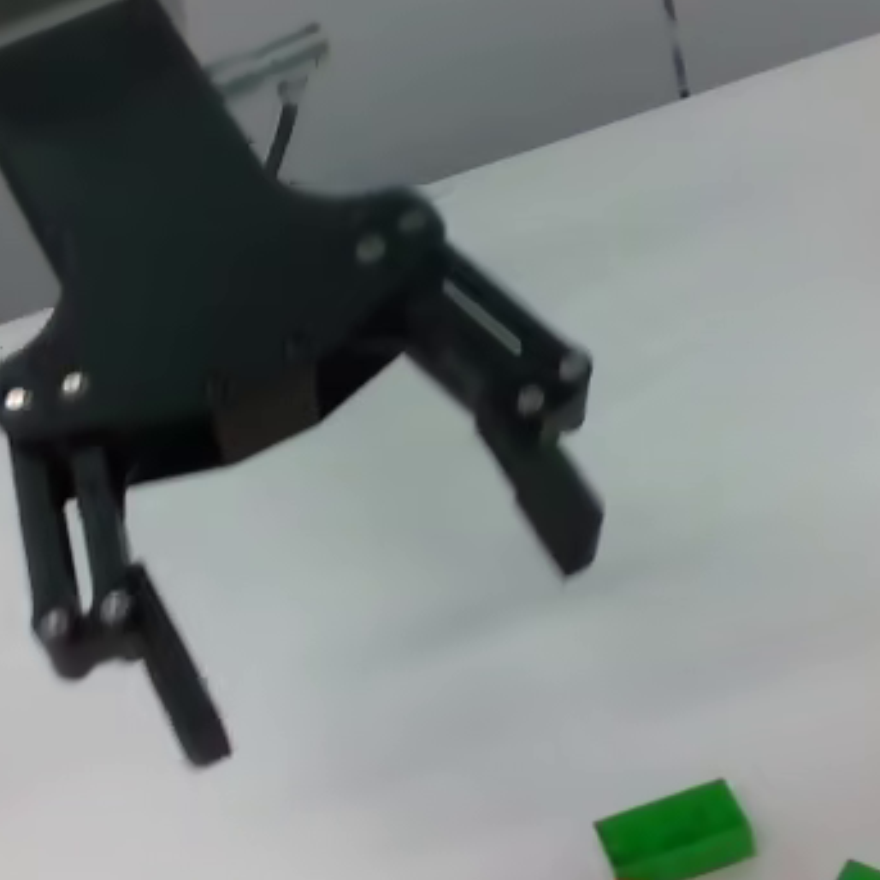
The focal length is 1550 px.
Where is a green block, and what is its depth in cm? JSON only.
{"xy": [693, 832], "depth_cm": 34.0}
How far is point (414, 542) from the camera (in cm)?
46.8
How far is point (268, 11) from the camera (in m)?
0.761
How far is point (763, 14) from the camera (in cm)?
76.9
